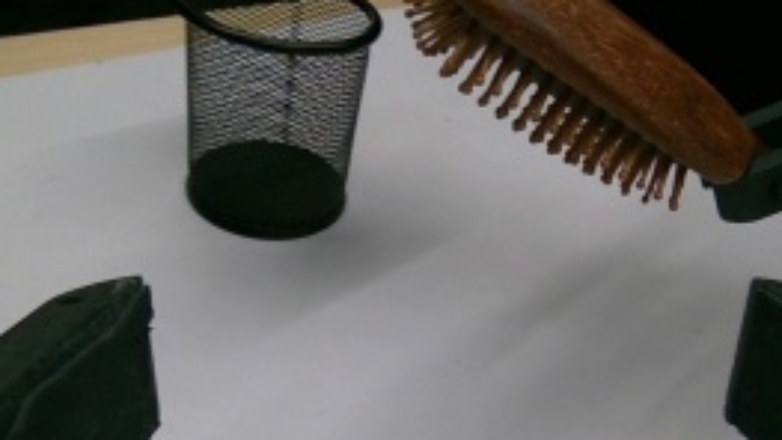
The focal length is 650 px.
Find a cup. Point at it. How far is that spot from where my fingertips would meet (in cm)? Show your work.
Where the fingertips would meet: pixel (458, 317), depth ≈ 11.2 cm
Cup: pixel (269, 194), depth ≈ 30.1 cm
Ahead = object depth − fingertip depth = 30.1 − 11.2 = 18.9 cm
Right of the fingertips ≈ -7.1 cm
Down from the fingertips ≈ -5.4 cm
Total distance = √(ahead² + right² + down²) = √(18.9² + (-7.1)² + (-5.4)²) = 20.9 cm
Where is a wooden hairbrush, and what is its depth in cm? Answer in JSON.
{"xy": [605, 96], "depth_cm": 20.2}
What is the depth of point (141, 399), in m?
0.090
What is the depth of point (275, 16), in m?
0.315
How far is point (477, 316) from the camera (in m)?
0.306
